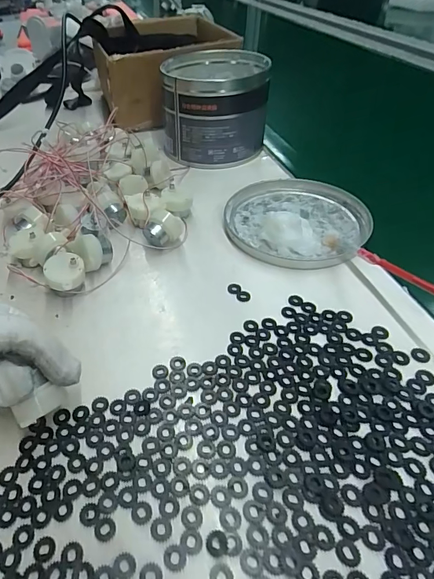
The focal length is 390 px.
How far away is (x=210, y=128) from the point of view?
1.425ft

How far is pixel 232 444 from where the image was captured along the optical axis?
239mm

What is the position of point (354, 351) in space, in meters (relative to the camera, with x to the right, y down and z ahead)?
(0.089, 0.040, 0.289)

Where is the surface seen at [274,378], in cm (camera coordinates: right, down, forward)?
(3.4, 5.6, 27.1)

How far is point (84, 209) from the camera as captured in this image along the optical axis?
1.138 ft

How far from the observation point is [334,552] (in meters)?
0.208

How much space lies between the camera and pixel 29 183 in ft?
1.243

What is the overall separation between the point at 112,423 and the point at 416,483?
0.166 m

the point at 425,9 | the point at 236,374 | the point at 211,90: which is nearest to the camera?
the point at 236,374

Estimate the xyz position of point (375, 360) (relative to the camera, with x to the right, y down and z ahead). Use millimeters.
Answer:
(100, 44, 285)

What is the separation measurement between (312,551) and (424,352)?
0.148 m

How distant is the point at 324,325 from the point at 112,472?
17.5 centimetres

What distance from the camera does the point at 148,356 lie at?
0.909 feet

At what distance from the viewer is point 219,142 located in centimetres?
44.6

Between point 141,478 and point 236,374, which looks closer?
point 141,478

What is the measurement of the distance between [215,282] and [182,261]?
4.2cm

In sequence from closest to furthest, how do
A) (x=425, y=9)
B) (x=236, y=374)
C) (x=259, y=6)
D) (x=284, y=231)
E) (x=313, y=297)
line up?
(x=236, y=374) → (x=313, y=297) → (x=284, y=231) → (x=425, y=9) → (x=259, y=6)

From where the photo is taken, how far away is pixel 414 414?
25.9 cm

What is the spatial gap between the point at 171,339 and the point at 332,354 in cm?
11.0

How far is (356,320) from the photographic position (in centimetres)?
30.7

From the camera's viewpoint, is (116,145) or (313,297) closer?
(313,297)

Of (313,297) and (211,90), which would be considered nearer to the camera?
(313,297)

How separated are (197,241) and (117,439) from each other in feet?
0.645
